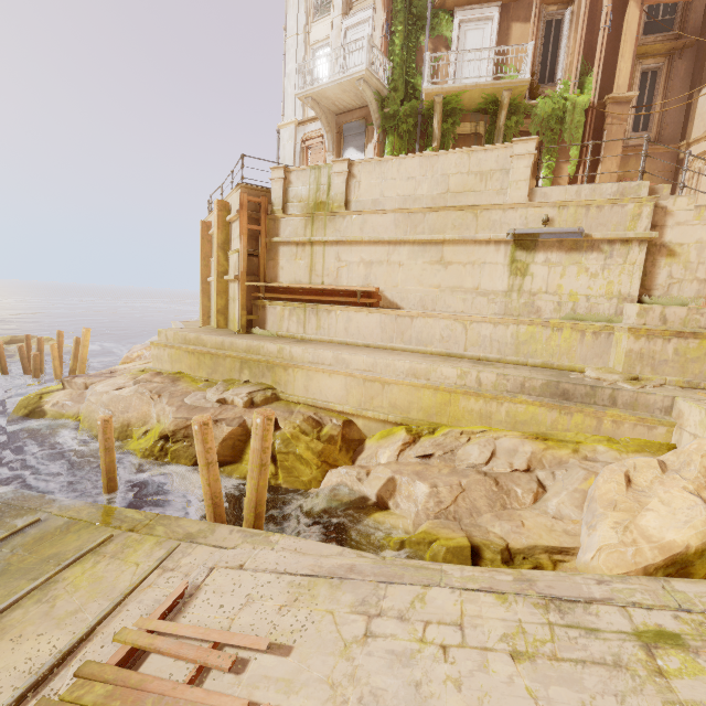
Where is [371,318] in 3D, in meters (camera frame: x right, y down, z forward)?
(0.56, -1.07, 10.91)

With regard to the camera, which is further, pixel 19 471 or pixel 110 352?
pixel 110 352

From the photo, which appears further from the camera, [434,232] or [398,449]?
[434,232]

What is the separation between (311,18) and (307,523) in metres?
21.4

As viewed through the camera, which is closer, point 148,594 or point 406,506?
point 148,594

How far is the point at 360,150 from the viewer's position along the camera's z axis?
51.7 feet

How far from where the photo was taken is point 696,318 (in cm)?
757

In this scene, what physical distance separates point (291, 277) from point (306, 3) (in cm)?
1427

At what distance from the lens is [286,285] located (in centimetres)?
1139

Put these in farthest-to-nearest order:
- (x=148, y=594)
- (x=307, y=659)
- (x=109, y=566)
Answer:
(x=109, y=566) > (x=148, y=594) > (x=307, y=659)

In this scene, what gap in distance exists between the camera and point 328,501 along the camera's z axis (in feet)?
25.5

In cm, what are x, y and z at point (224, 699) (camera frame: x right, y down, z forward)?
(-120, 323, 329)

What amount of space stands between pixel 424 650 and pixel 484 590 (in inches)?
43.6

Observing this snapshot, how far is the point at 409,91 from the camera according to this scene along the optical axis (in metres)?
14.4

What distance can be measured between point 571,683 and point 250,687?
3026mm

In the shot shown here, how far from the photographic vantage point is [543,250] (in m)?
9.02

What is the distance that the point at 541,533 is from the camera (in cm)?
575

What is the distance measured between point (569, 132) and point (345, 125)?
29.7 ft

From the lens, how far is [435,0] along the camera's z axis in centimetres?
1391

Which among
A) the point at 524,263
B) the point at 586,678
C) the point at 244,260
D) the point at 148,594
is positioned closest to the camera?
the point at 586,678

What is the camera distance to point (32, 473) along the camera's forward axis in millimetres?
9711

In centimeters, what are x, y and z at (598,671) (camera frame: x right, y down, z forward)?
(229, 296, 329)

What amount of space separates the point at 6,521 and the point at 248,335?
720 centimetres
